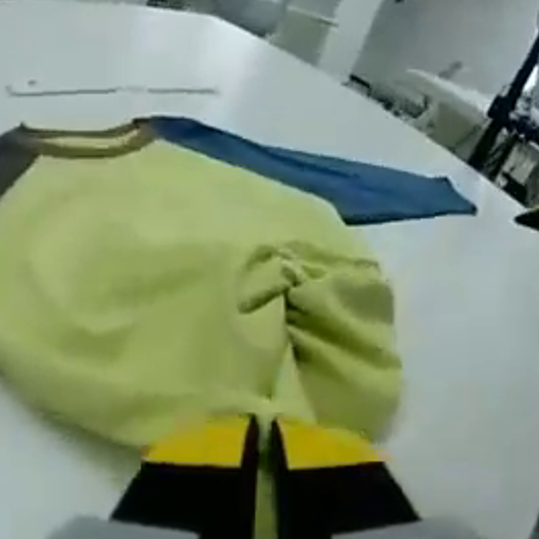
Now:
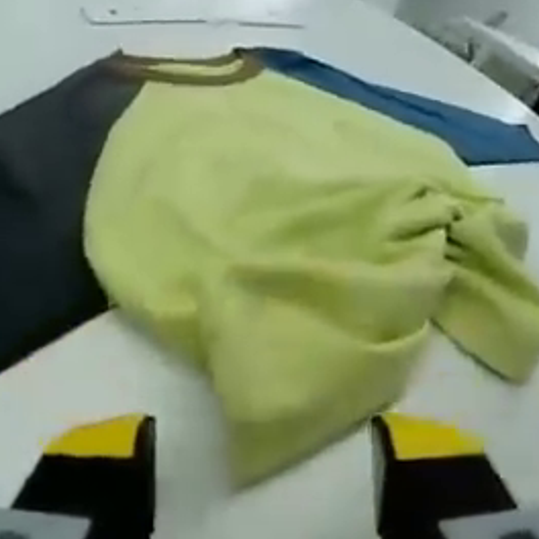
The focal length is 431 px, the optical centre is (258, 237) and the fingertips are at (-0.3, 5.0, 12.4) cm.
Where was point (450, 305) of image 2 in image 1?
[294, 368]
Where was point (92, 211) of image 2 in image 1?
out of view
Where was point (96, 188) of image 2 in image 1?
out of view
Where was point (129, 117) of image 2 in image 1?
[17, 189]
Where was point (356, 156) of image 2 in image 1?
[226, 222]
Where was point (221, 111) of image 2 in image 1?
[104, 181]
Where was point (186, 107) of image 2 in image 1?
[72, 178]
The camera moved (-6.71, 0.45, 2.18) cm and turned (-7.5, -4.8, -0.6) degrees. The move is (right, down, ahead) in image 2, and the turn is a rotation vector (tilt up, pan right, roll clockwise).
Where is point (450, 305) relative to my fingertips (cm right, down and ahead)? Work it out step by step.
Match in image 1: (294, 368)
Lens distortion: too large to triangulate
Depth by eye ≈ 20.9 cm
Right of the camera ≈ 10.1 cm
Down from the camera ≈ 3.6 cm
From the fingertips = (right, down, depth) − fingertips = (10.1, 3.6, 20.9) − (-0.3, 5.0, 12.4) = (10.4, -1.4, 8.5) cm
Is that point where the fingertips would close? no
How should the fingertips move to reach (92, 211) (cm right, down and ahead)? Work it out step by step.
Match in image 1: out of view, so can't triangulate
Depth by eye ≈ 18.7 cm
Right of the camera ≈ -7.6 cm
Down from the camera ≈ -1.2 cm
From the fingertips = (right, down, depth) − fingertips = (-7.6, -1.2, 18.7) − (-0.3, 5.0, 12.4) = (-7.3, -6.2, 6.3) cm
Is that point where the fingertips would close? no
